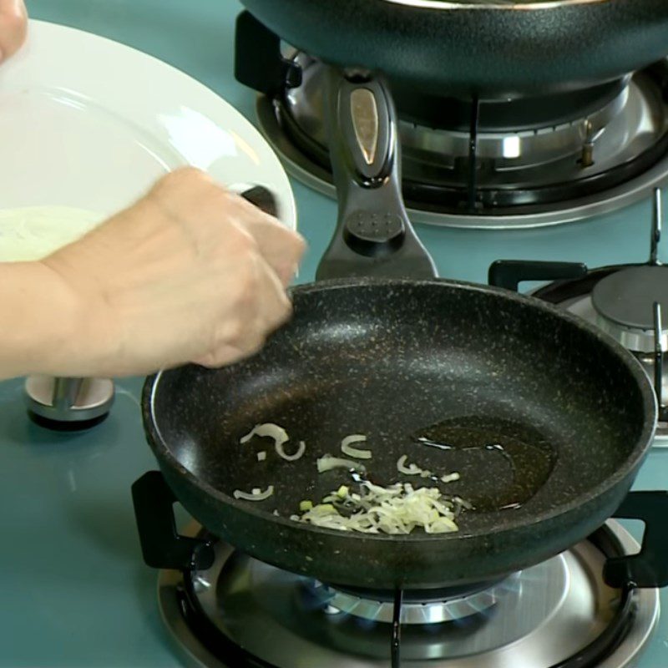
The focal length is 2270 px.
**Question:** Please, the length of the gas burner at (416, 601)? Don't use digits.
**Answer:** Four inches

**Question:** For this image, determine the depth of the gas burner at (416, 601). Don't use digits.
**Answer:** Forty-two inches

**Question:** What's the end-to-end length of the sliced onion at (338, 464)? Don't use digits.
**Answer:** One inch

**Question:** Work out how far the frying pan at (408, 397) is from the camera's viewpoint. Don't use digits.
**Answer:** Forty-six inches

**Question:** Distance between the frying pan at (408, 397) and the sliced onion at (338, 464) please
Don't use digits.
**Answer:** Three inches

